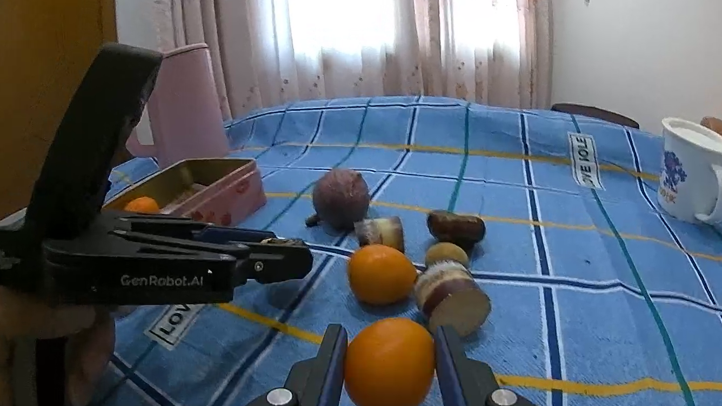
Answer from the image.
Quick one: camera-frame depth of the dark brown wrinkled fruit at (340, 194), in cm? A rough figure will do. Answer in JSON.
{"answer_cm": 25}
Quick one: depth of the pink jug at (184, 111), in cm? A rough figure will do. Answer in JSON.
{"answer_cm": 44}
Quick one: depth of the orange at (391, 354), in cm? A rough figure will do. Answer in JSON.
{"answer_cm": 11}
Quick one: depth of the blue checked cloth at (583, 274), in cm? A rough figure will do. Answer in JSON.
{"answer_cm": 20}
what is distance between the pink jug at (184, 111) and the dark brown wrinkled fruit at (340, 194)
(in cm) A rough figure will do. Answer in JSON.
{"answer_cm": 40}
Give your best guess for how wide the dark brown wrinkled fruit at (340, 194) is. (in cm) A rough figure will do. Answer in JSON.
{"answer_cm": 5}
